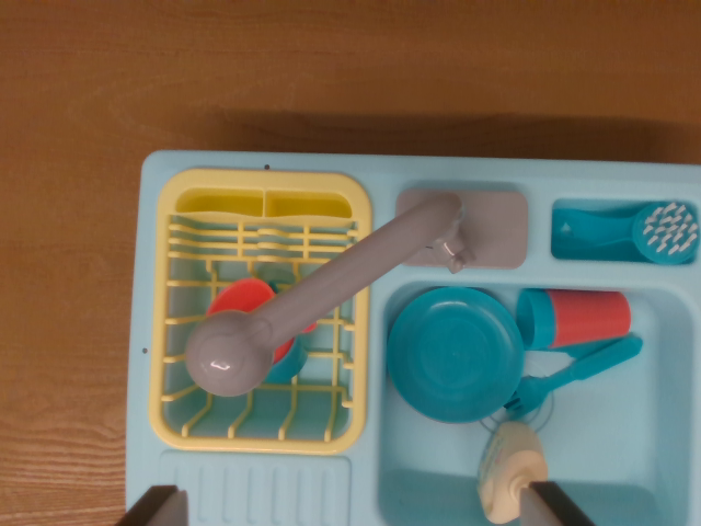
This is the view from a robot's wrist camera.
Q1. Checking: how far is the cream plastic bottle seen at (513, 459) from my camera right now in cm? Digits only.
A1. 41.8

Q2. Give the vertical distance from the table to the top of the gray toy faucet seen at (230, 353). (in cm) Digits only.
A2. 29.9

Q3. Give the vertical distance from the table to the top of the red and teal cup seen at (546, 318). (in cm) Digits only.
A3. 7.9

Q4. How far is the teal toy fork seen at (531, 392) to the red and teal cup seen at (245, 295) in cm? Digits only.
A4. 21.9

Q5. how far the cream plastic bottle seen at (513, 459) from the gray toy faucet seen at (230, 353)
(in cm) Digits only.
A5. 24.4

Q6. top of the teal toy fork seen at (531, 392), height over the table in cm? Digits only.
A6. 4.7

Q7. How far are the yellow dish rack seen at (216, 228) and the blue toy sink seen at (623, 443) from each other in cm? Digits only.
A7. 33.3

